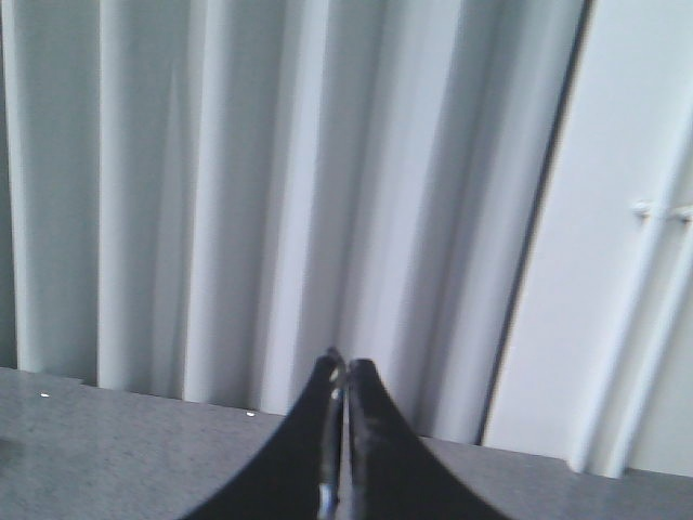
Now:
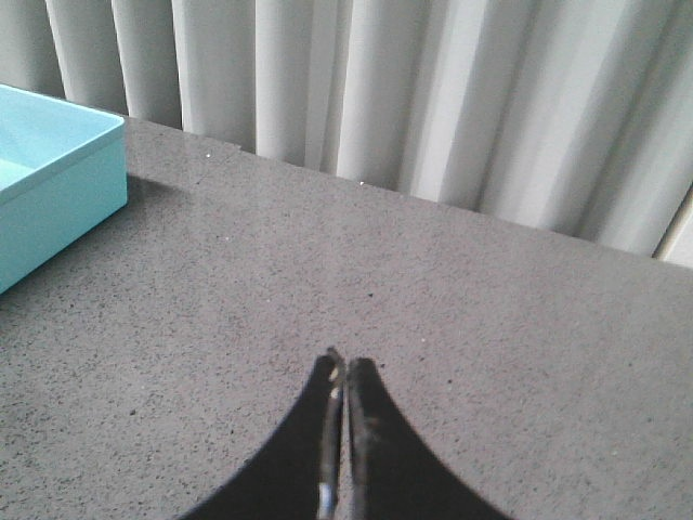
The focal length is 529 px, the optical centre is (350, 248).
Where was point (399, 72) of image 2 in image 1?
[238, 301]
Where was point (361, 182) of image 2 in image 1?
[210, 404]
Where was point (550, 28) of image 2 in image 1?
[358, 263]
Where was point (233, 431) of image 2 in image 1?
out of view
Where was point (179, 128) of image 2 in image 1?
[14, 367]
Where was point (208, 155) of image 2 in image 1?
[44, 394]
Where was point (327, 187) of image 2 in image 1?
[174, 415]
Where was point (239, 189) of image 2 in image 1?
[77, 429]
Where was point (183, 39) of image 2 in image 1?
[23, 284]
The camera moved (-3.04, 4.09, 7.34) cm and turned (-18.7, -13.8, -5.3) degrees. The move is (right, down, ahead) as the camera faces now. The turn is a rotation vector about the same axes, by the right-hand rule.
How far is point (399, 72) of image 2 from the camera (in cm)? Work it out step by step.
Match in image 1: (238, 301)
Lens distortion: small
Corrected for the turn = (238, 301) rotated by (18.7, 13.8, 5.3) degrees = (371, 121)
Parallax in y = 121 − 72 = 49 px
Pixels from centre = 121 − 248 = -127 px
Depth = (focal length × move down − pixels from centre × move ahead) / parallax = (529 × 4.09 − (-127) × 7.34) / 49 = (2163.61 − (-932.18)) / 49 = 3095.79 / 49 = 63.2 cm
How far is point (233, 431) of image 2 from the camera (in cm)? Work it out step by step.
Match in image 1: out of view, so can't triangulate
Estimated depth ≈ 40.1 cm
